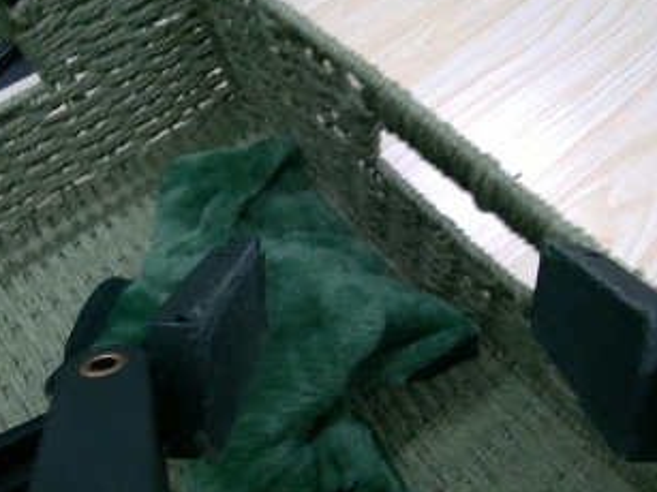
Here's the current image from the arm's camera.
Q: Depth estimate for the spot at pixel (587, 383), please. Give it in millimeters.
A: 82 mm
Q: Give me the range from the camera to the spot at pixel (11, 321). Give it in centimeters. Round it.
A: 26 cm
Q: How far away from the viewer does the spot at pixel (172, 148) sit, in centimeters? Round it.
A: 30 cm
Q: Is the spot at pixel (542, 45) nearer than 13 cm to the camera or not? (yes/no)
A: no
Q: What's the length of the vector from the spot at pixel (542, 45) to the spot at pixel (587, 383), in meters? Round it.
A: 0.31 m
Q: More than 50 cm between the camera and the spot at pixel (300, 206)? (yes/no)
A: no
